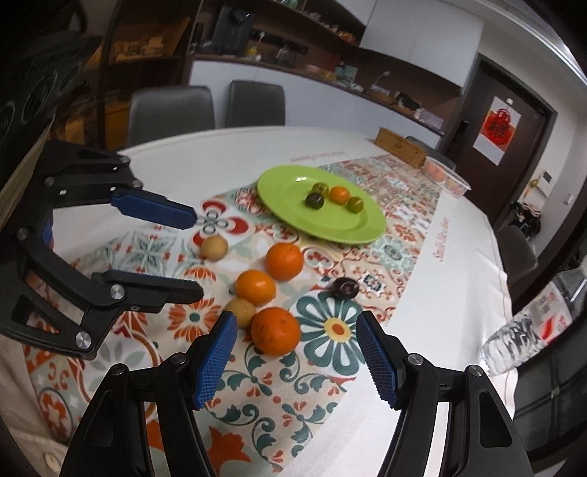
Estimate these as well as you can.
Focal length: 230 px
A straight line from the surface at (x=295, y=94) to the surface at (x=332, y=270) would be 1440mm long.
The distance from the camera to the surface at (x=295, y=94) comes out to 1231mm.
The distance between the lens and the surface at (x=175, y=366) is 71mm.
